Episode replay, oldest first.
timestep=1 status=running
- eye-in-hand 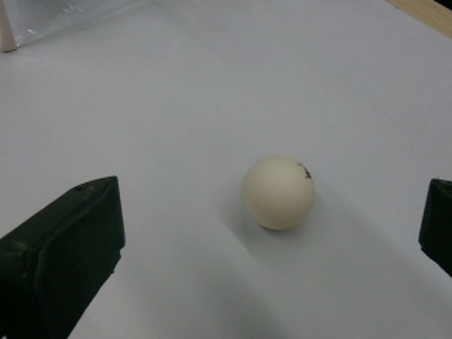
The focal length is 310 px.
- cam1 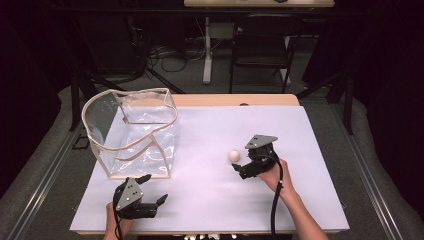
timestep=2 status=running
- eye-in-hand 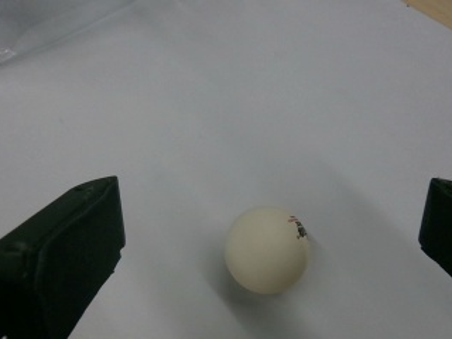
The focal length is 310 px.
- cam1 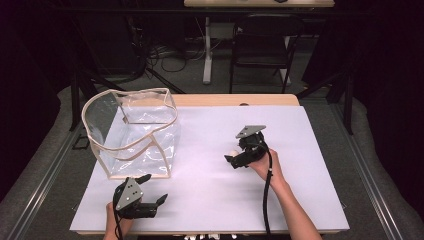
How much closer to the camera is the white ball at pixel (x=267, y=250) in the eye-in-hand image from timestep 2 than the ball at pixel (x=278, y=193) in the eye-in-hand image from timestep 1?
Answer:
0.025 m
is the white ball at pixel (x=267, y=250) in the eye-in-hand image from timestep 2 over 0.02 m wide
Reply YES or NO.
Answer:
YES
